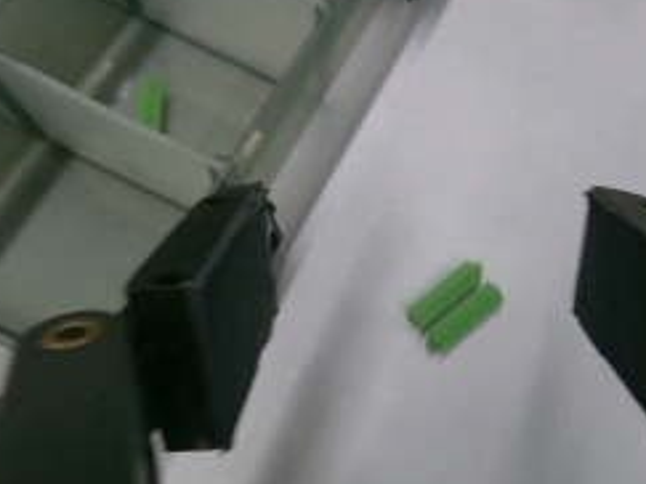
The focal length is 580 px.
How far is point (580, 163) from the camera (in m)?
0.183
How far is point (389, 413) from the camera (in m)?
0.152
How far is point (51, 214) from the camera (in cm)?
15.6
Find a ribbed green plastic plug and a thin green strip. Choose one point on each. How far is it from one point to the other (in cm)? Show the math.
Ribbed green plastic plug: at (458, 285), depth ≈ 16.0 cm
Thin green strip: at (152, 89), depth ≈ 16.5 cm
Gap across the image ≈ 10.4 cm
Depth gap = 16.5 - 16.0 = 0.5 cm
Straight-line distance = √(gap across the image² + depth gap²) = √(10.4² + 0.5²) = 10.4 cm
